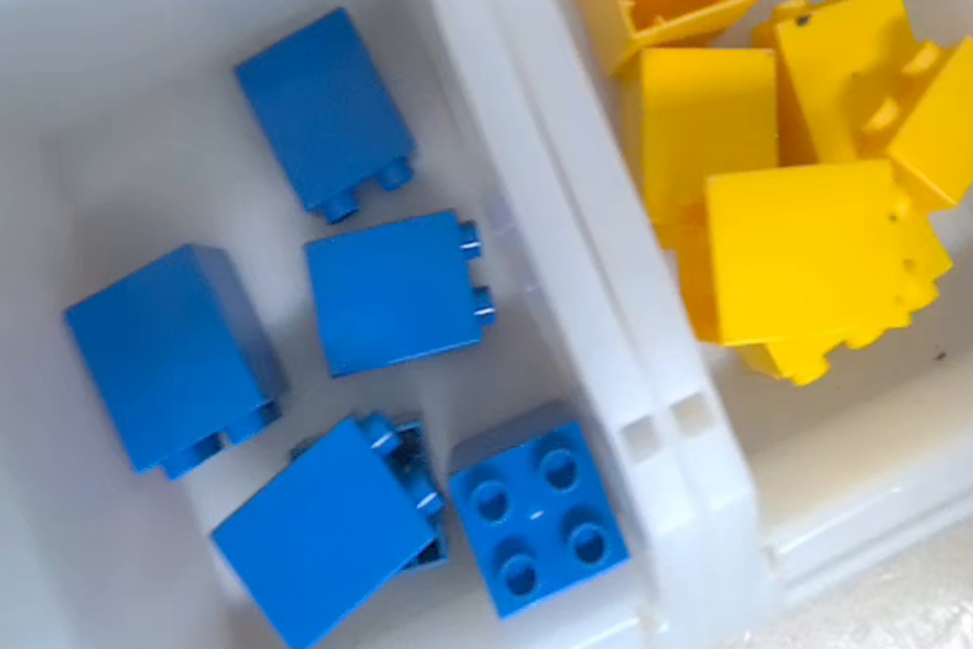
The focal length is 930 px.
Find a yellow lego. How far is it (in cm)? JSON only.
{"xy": [702, 112], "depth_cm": 21.5}
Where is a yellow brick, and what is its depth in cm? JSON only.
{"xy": [943, 118], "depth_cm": 20.5}
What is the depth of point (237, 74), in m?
0.226
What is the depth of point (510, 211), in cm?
17.2
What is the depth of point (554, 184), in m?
0.168
